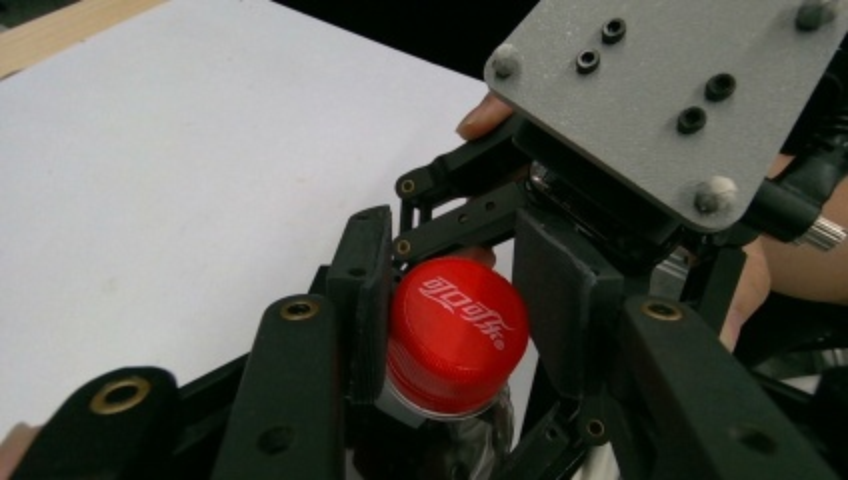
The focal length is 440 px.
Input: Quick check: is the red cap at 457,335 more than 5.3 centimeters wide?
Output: no
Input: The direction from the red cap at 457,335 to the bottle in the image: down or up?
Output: down
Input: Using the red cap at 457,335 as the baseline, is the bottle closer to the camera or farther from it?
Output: farther
